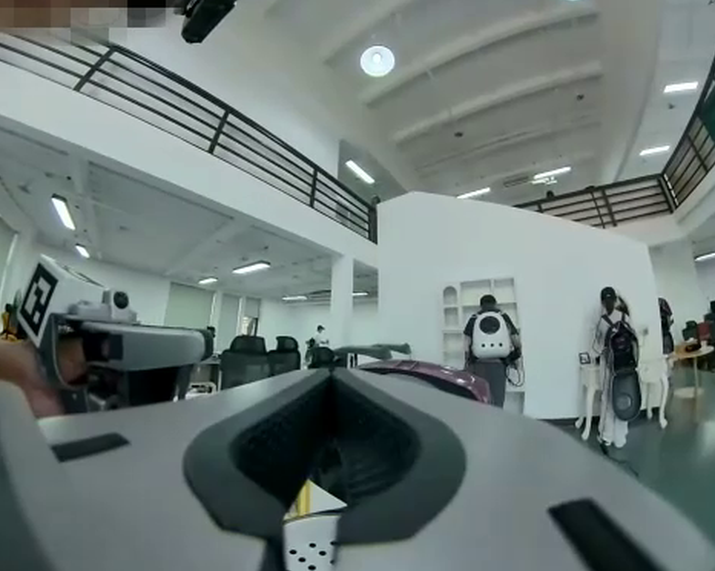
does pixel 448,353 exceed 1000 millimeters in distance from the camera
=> yes
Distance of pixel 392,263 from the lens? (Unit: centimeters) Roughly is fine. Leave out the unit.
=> 399
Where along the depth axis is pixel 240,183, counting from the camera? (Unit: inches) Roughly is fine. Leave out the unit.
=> 81
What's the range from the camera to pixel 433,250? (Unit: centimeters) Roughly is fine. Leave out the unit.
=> 353
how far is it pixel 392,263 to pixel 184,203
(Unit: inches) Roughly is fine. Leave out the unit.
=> 128
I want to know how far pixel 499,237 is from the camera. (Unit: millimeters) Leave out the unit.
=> 2977
